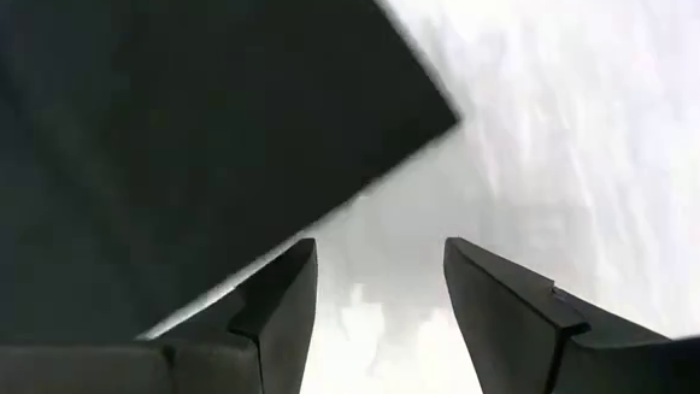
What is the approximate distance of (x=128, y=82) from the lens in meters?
0.135

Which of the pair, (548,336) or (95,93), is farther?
(95,93)

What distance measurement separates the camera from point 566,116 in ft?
0.395

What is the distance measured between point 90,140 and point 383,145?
0.343ft

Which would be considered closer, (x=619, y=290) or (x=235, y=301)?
(x=235, y=301)

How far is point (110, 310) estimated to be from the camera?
14.1 centimetres

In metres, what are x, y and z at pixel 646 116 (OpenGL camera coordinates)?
(0.090, 0.025, -0.118)

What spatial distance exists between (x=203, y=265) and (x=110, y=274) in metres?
0.035

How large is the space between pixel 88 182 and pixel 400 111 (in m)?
0.114

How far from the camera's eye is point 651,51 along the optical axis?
11.7 cm

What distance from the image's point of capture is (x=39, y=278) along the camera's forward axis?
141 mm

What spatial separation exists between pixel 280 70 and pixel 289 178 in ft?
0.121

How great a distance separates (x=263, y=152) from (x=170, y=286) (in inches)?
2.33

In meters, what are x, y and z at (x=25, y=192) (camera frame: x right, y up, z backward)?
(-0.118, 0.002, -0.139)

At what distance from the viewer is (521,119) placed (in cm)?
12.2

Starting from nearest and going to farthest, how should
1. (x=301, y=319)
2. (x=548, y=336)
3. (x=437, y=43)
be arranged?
1. (x=548, y=336)
2. (x=301, y=319)
3. (x=437, y=43)

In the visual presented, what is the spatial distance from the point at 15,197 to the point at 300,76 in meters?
0.113

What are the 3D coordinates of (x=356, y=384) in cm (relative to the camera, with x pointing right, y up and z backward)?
(0.2, -6.4, -13.2)

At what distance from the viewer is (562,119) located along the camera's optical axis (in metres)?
0.121

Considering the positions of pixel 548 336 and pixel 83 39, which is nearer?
pixel 548 336

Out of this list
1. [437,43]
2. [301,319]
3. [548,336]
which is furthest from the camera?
[437,43]

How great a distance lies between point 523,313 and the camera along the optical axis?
0.225ft

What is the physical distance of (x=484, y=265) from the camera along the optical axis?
8.6 cm
